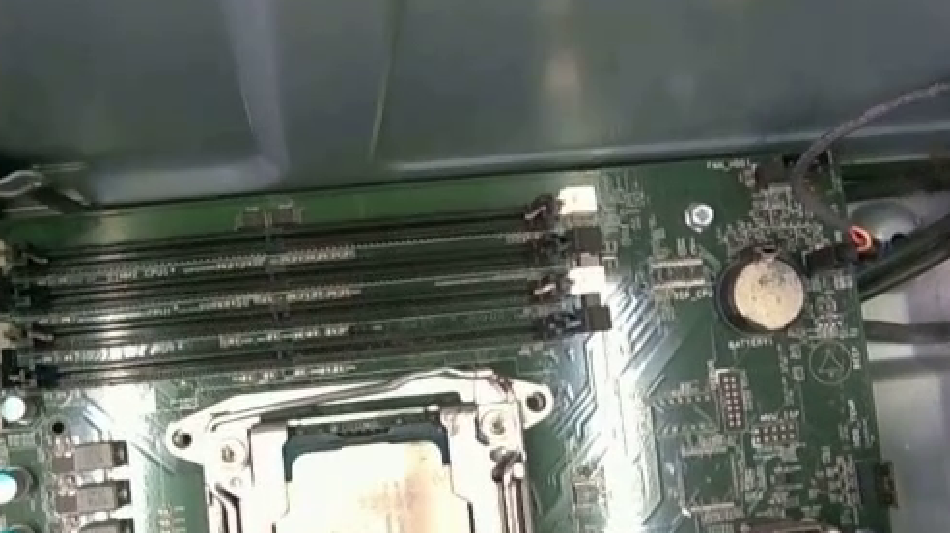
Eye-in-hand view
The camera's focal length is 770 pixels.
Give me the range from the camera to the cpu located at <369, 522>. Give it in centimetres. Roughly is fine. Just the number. 20
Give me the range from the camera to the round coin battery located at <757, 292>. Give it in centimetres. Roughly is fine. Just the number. 21
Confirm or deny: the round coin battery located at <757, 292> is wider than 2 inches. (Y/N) N.
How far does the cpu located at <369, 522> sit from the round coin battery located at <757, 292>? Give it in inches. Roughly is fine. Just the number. 5
